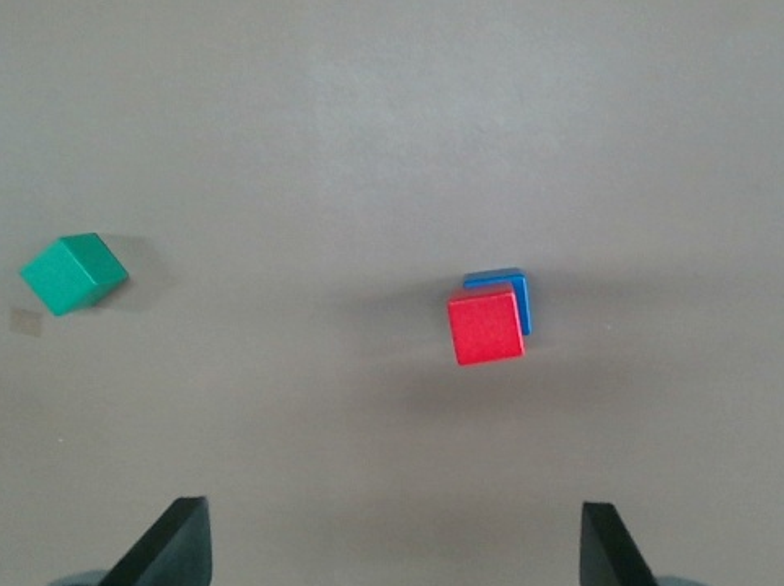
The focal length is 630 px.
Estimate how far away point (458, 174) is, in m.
0.534
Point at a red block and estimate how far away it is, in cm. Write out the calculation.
Position in the image: (483, 314)
Opposite edges: (479, 289), (491, 359)
Apparent size = √((491 - 479)² + (359 - 289)²) = 71 px
Real size ≈ 5.2 cm
Depth = focal length · real size / apparent size = 630 · 5.2 / 71 = 46.1 cm
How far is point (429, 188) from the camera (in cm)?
53.7
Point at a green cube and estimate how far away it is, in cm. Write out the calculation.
Position in the image: (77, 271)
Opposite edges: (42, 299), (107, 247)
Apparent size = √((107 - 42)² + (299 - 247)²) = 83 px
Real size ≈ 6.6 cm
Depth = focal length · real size / apparent size = 630 · 6.6 / 83 = 50.1 cm
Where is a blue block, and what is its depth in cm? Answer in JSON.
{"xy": [512, 275], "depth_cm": 50.5}
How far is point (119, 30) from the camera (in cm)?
52.7
